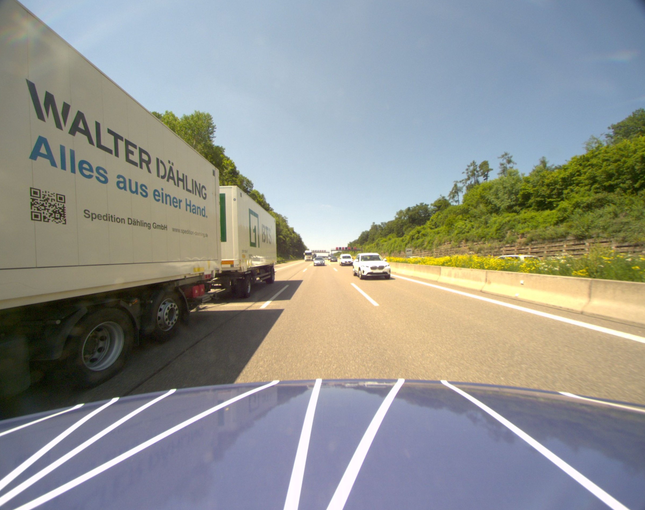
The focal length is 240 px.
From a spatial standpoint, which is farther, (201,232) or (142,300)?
(201,232)

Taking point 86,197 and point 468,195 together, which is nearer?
point 86,197

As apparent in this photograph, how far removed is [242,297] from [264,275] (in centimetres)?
501

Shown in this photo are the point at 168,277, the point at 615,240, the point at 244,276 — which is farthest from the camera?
the point at 615,240

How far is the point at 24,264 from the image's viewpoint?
7.39 ft

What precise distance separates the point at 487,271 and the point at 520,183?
45.1 m

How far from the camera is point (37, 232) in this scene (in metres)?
2.38

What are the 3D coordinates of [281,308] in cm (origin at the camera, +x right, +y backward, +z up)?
(-132, -780, -174)

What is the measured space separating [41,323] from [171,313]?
69.5 inches

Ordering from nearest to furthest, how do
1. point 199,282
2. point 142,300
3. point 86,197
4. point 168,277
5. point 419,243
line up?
point 86,197 → point 168,277 → point 142,300 → point 199,282 → point 419,243

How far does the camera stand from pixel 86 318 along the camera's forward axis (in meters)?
2.93

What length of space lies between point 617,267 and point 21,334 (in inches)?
423

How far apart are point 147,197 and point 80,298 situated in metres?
1.85

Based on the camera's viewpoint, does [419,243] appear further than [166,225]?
Yes

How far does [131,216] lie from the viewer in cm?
358

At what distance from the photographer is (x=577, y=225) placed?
1112 inches

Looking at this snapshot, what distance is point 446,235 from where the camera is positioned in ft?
195

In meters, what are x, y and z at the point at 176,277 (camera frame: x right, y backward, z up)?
(-2.81, -4.63, -0.43)

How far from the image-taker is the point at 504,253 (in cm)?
3917

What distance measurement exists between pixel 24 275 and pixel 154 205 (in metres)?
2.11

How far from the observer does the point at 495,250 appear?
41310 millimetres

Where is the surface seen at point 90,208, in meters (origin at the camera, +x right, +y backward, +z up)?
(-2.82, -2.92, 0.56)

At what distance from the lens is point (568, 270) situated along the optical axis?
6.70 meters
